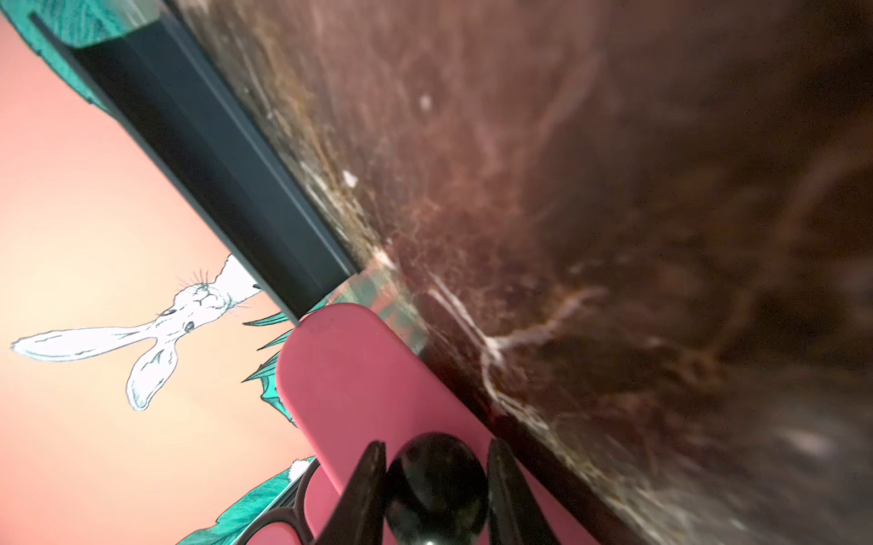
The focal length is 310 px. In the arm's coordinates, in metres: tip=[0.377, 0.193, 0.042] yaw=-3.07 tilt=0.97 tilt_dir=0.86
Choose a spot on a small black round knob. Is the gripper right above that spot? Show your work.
Small black round knob: at (438, 483)
Spot straight below the gripper: (457, 427)
Offset right in the image ≈ 0.004 m
Offset up in the image ≈ 0.017 m (measured parallel to the ground, though from here the point appears below the landing spot)
Image right, in the arm's axes = (cos(yaw), sin(yaw)) = (cos(-3.07), sin(-3.07)) = (-0.997, -0.072)
Image up, in the arm's axes = (-sin(yaw), cos(yaw)) = (0.072, -0.997)
Move = offset right × image right + offset up × image up = 0.004 × (-0.997, -0.072) + 0.017 × (0.072, -0.997) = (-0.003, -0.017) m
Target = tip + move = (0.377, 0.193) + (-0.003, -0.017) = (0.374, 0.176) m
Length of the move = √((-0.003)² + (-0.017)²) = 0.017 m
Lined up (within 0.02 m)? 0.017 < 0.02, so yes
